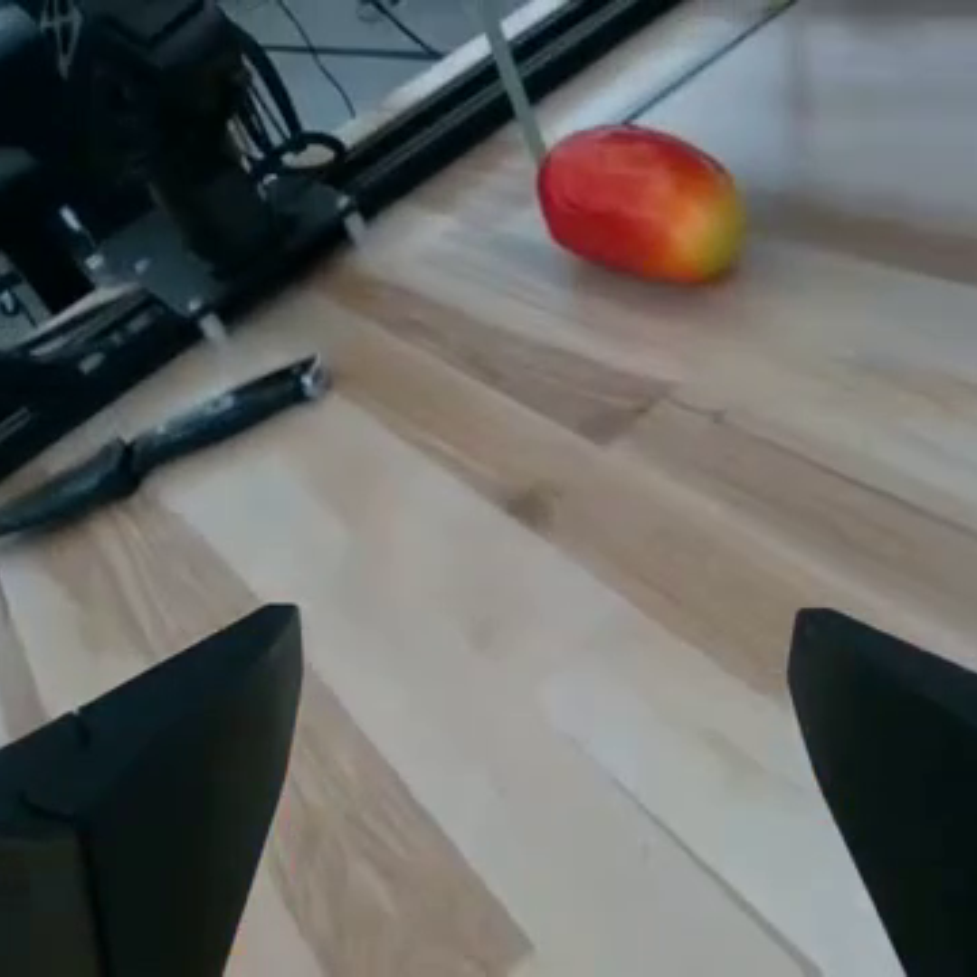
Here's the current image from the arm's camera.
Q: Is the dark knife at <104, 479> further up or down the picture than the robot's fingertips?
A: The dark knife at <104, 479> is further up in the picture.
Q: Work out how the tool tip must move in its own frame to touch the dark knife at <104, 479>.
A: The gripper should go 0.184m to the left, 0.084m down and 0.299m forward.
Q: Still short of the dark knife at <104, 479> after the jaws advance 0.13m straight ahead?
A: yes
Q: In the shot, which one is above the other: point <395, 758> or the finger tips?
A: The finger tips appear above point <395, 758> in the shot.
